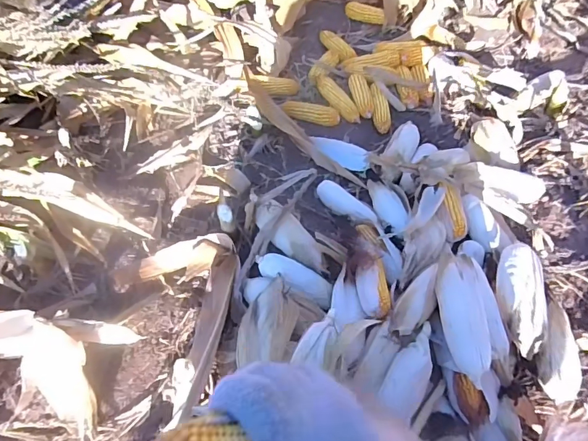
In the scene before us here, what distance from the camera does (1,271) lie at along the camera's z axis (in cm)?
94.2

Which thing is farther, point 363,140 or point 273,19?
point 273,19

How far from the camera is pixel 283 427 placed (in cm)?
26.4

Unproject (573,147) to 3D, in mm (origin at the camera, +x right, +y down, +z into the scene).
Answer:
(711, -186, 1098)

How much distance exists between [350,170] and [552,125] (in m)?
0.565

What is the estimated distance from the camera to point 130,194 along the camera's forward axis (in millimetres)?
1081

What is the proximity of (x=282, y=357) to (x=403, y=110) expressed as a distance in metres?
0.826

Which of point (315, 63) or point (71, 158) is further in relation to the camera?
point (315, 63)

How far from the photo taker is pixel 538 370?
2.441 ft

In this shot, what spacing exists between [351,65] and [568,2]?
0.860 meters

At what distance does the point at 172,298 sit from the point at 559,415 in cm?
71.6

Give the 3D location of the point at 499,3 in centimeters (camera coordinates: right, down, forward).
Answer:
(73.5, -77.7, 154.6)

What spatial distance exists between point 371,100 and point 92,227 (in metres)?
0.805

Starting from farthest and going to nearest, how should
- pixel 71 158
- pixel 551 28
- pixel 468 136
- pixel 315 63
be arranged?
1. pixel 551 28
2. pixel 315 63
3. pixel 468 136
4. pixel 71 158

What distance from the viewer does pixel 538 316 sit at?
753 millimetres

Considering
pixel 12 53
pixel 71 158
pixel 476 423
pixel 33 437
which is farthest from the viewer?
pixel 71 158

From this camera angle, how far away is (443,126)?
1.174 meters

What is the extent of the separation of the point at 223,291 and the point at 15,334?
14.59 inches

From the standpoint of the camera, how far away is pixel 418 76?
51.60 inches

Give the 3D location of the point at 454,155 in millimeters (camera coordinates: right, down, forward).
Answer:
(379, -152, 1016)

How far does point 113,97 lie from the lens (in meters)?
1.035

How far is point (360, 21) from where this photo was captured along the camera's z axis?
1526mm

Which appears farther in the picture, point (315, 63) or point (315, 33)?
point (315, 33)
